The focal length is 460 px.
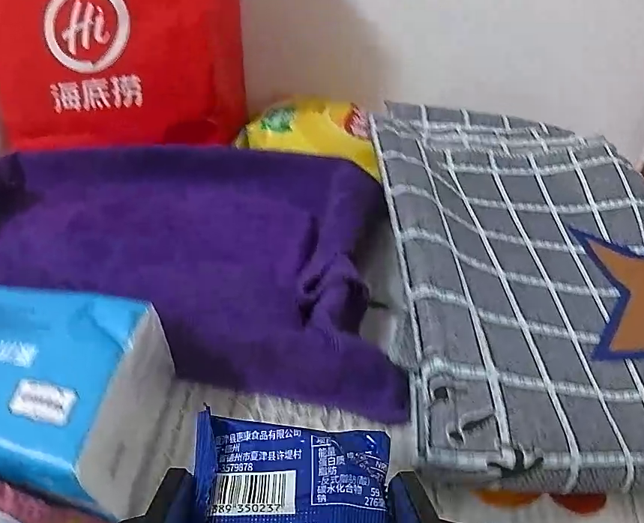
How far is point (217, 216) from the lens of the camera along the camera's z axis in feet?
1.12

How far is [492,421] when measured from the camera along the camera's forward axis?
176mm

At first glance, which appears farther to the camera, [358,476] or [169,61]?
[169,61]

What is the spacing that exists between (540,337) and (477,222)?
0.341 feet

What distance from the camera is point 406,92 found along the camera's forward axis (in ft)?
1.47

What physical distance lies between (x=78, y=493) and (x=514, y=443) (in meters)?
0.17

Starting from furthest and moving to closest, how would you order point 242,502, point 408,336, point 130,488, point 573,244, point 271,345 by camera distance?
1. point 573,244
2. point 408,336
3. point 271,345
4. point 130,488
5. point 242,502

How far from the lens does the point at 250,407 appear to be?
0.22 m

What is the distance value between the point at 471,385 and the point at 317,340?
72 mm

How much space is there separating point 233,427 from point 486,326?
15.4 cm

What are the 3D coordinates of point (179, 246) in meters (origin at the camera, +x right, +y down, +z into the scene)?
(-0.098, -0.013, 0.312)

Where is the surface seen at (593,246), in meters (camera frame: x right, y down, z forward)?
(0.208, -0.022, 0.314)

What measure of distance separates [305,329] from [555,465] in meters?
0.13

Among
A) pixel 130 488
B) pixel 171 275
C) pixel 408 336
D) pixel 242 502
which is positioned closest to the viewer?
pixel 242 502

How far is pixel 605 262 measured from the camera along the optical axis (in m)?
0.30

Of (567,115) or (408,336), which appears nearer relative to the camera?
(408,336)

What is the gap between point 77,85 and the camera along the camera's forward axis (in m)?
0.35

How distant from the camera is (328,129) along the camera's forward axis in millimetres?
397

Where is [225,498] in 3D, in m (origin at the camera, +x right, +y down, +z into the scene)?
(-0.023, 0.055, 0.096)

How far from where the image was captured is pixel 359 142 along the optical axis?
39.4cm

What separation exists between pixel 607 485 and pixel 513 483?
0.06 meters

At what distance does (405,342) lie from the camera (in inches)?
9.10

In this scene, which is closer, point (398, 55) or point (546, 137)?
point (546, 137)
